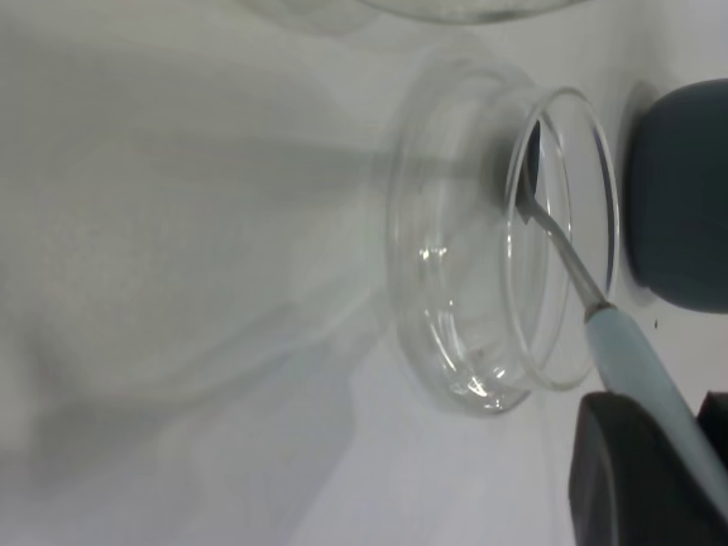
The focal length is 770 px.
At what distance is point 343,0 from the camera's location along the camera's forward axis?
0.547 ft

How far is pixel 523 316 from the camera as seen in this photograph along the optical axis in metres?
0.244

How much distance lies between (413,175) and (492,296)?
5.4 cm

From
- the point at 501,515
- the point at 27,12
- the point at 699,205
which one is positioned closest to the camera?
the point at 27,12

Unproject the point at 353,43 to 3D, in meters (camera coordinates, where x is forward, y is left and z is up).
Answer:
(0.169, 0.002, 0.050)

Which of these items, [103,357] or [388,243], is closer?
[103,357]

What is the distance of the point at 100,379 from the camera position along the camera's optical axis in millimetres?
120

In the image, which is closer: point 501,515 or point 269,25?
point 269,25

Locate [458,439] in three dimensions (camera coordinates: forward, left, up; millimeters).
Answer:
(213, -26, -46)

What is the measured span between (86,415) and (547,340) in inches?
7.01

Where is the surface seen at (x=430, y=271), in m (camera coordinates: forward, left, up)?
(0.197, -0.017, 0.000)

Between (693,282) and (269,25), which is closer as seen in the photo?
(269,25)

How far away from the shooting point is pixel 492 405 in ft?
0.755

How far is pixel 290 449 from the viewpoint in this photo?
0.156 m

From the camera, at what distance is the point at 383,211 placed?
18.0 centimetres

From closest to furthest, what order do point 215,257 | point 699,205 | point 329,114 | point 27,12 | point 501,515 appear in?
point 27,12
point 215,257
point 329,114
point 501,515
point 699,205

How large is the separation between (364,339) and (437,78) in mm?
71

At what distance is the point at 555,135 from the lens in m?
0.262

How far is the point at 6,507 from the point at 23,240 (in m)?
0.037

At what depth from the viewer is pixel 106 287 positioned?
0.394 feet

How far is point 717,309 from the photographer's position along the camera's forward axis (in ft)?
1.025

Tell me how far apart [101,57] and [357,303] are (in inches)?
3.06
